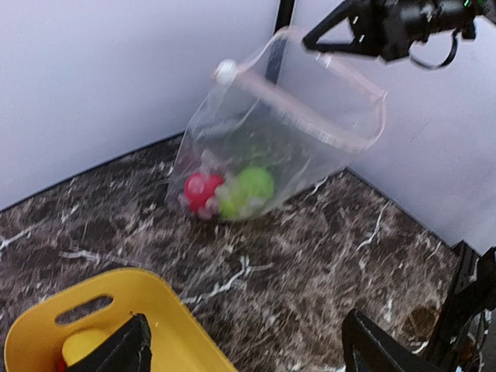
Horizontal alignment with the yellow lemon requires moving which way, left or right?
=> Left.
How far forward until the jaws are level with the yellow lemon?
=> 7.1 centimeters.
